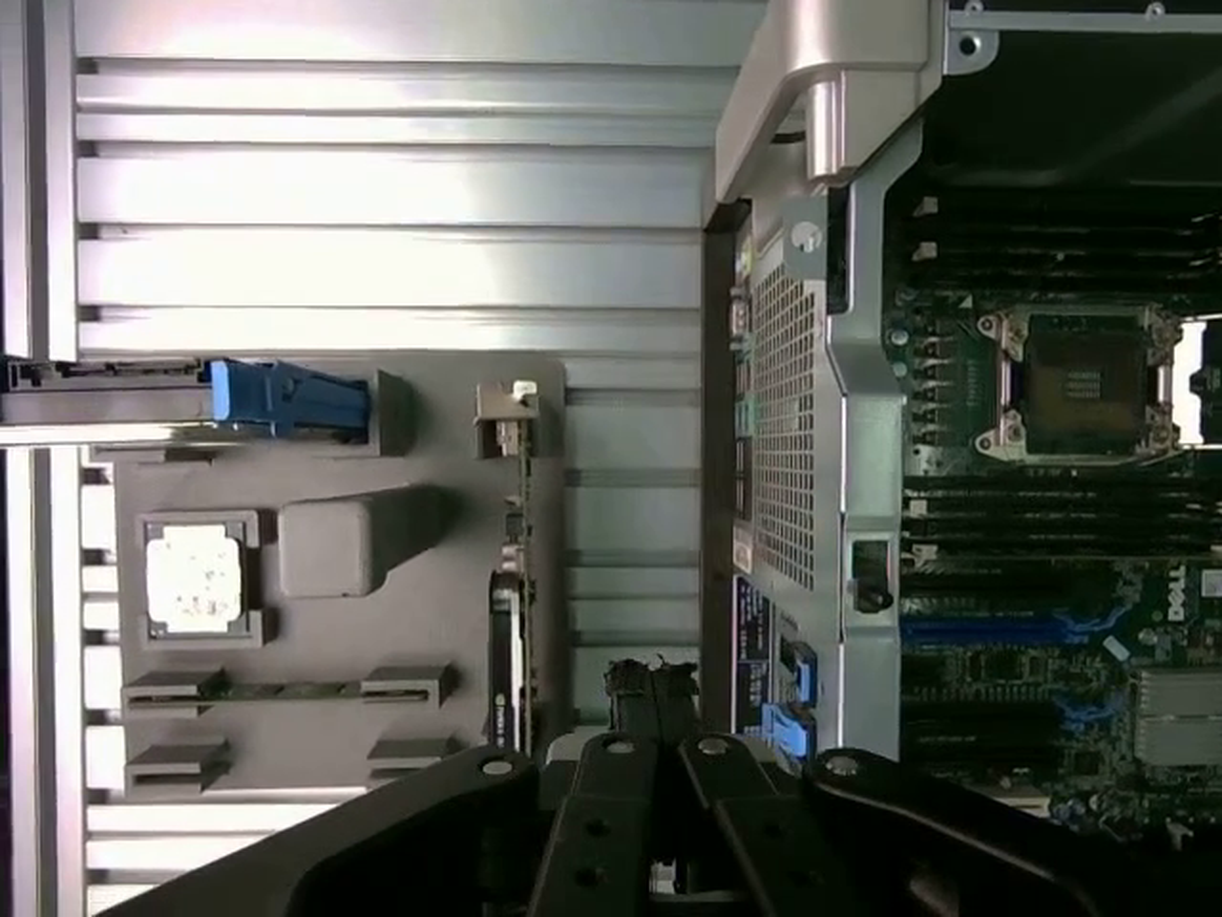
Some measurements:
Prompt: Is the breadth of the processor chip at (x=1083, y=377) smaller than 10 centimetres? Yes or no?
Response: Yes

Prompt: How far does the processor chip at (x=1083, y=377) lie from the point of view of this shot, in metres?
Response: 0.353 metres

